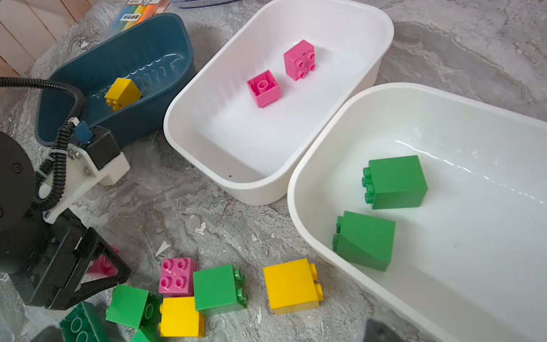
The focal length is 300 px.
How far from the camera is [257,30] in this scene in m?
0.391

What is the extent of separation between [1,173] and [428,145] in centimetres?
34.4

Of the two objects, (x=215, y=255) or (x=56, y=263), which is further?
(x=215, y=255)

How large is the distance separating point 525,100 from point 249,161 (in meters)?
0.270

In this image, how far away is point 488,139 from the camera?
286 millimetres

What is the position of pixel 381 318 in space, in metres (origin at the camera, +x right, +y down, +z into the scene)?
(0.083, 0.111, 0.269)

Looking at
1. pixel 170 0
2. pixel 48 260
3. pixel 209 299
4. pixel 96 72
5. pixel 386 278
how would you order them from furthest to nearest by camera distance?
1. pixel 170 0
2. pixel 96 72
3. pixel 386 278
4. pixel 209 299
5. pixel 48 260

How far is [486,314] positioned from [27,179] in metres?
0.330

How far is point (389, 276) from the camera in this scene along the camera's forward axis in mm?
280

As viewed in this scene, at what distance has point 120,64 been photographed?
0.453 m

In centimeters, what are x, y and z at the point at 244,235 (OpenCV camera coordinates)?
(-3.4, 6.2, 31.7)

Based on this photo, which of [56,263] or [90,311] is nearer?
[56,263]

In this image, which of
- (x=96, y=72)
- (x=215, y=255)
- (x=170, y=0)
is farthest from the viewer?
(x=170, y=0)

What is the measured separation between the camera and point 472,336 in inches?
10.04

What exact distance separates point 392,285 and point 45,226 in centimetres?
29.2

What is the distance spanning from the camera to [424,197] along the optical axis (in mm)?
288

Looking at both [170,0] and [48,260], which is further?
[170,0]

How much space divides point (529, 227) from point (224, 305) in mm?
249

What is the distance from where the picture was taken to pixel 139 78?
0.462 metres

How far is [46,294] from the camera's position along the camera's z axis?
207 mm

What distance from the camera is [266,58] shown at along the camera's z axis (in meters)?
0.419

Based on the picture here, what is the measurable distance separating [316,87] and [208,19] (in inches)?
10.01

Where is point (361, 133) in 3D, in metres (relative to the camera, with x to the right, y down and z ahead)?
(0.081, -0.035, 0.323)
